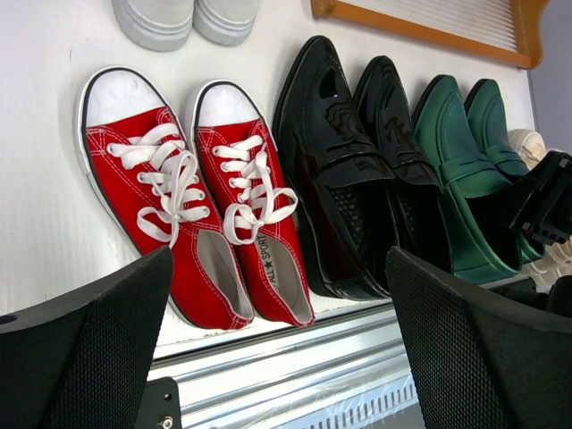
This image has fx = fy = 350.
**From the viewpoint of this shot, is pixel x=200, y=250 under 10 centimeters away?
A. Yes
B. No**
B. No

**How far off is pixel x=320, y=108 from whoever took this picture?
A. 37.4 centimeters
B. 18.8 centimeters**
A. 37.4 centimeters

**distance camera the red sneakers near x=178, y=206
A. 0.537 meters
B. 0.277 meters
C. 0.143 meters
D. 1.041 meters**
B. 0.277 meters

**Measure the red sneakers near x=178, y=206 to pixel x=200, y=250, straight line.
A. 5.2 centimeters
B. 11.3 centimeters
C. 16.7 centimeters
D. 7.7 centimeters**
A. 5.2 centimeters

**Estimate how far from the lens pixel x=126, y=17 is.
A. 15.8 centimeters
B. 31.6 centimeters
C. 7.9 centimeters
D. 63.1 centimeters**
B. 31.6 centimeters

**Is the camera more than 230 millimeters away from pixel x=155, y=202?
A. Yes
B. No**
A. Yes

